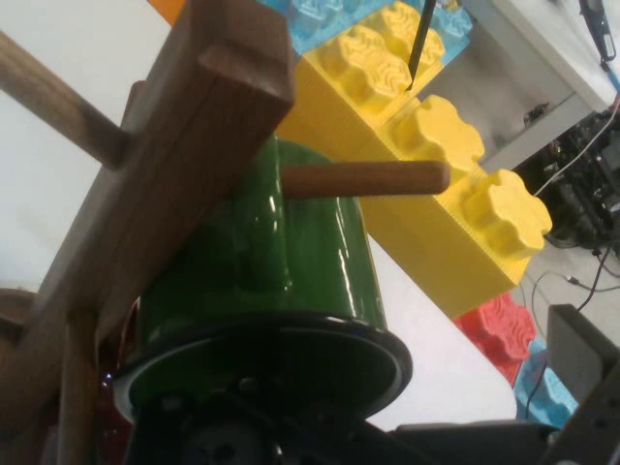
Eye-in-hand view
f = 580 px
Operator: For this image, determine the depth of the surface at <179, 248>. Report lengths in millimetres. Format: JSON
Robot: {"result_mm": 158}
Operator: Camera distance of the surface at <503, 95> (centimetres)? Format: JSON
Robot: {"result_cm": 237.3}
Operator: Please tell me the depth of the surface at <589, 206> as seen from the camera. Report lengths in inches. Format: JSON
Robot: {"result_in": 74.8}
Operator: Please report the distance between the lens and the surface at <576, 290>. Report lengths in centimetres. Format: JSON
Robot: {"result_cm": 188.2}
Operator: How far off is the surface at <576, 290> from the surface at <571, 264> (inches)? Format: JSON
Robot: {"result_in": 3.5}
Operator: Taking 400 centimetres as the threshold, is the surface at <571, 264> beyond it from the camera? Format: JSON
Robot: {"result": false}
